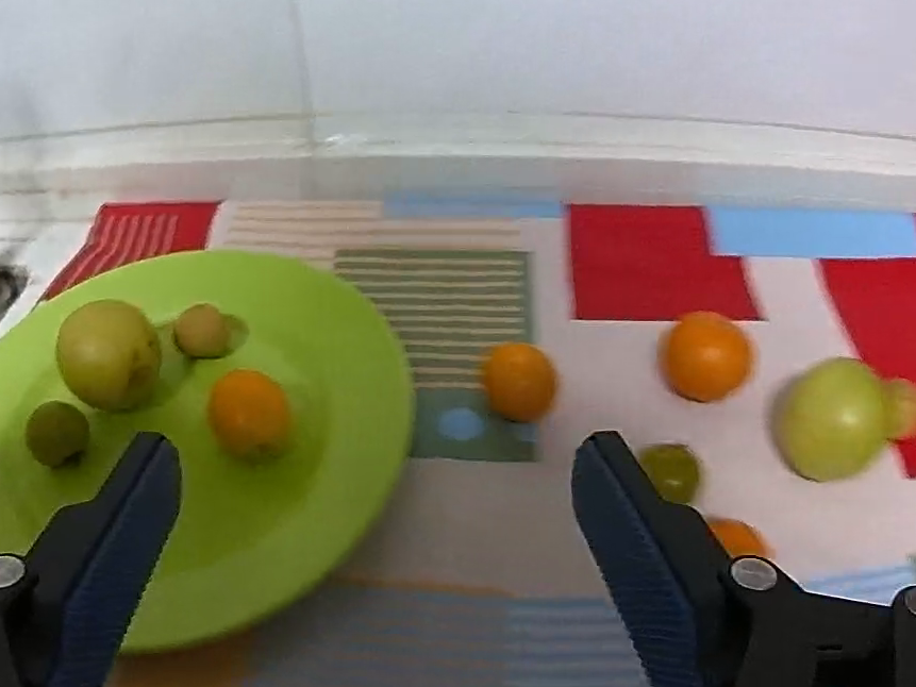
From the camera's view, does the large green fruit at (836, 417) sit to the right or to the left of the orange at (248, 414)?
Right
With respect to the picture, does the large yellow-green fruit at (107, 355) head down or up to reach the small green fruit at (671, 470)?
Down
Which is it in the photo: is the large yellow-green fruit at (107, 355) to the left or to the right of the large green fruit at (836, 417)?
Left
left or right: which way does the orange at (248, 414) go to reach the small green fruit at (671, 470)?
Right
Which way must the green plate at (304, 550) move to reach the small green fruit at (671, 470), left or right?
Right
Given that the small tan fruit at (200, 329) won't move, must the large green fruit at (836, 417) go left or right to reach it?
Left
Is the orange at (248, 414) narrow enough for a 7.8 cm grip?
Yes
